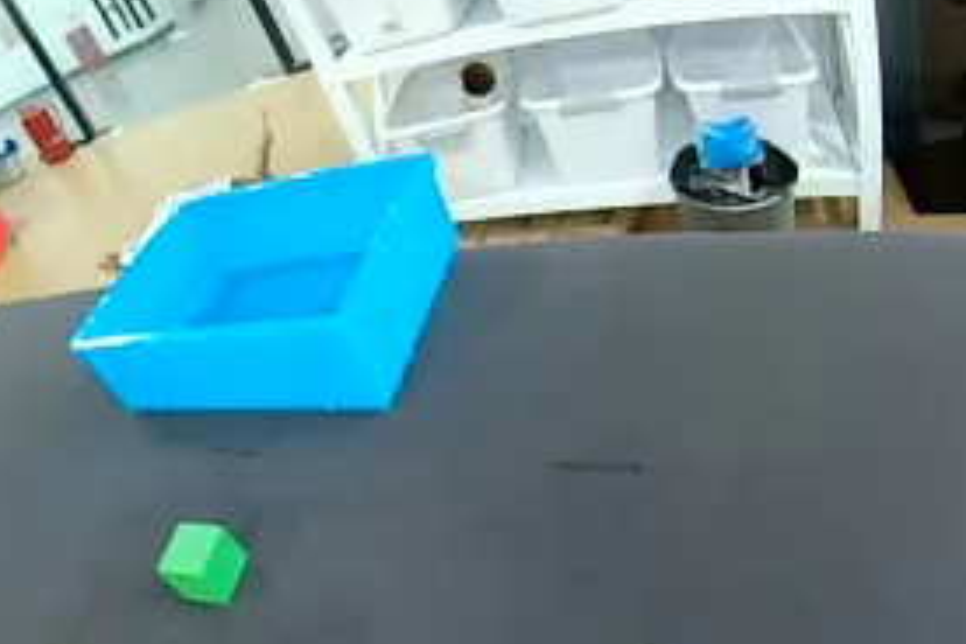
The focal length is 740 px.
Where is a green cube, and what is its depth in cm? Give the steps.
Position in the image: (204, 554)
Opposite edges: (166, 544), (244, 583)
Size in the image = sqrt((244 - 166)^2 + (583 - 544)^2) = 87 px
Physical size ≈ 4.5 cm
Distance from the camera = focal length * physical size / size in the image = 740 * 4.5 / 87 = 38.3 cm
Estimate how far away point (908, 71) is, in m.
1.113
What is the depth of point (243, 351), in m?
0.415
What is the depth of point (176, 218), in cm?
55.2
